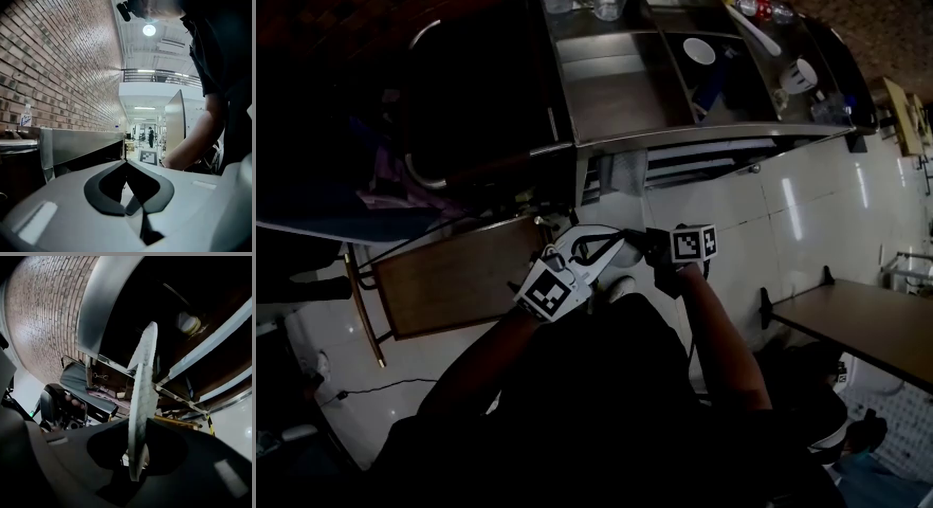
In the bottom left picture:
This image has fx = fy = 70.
Q1. How much extra depth does the spot at (101, 389) have over the slipper at (141, 403) (cm)? Roughly is fine. Don't use digits.
A1. Fifty-five centimetres.

Q2. How much extra depth does the spot at (91, 359) have over the spot at (149, 364) (cm)? Roughly is fine. Don't use digits.
A2. Sixteen centimetres.

Q3. How much extra depth does the spot at (88, 384) have over the spot at (98, 317) (cm)? Roughly is fine. Don't use digits.
A3. Twenty-six centimetres.

Q4. How much extra depth does the spot at (93, 349) have over the spot at (143, 374) (cm)? Roughly is fine. Don't use digits.
A4. Eleven centimetres.

Q5. Let me check the distance from the slipper at (141, 403) to the spot at (93, 349). Use cm. Roughly is fine. Don't use digits.
A5. Twenty centimetres.

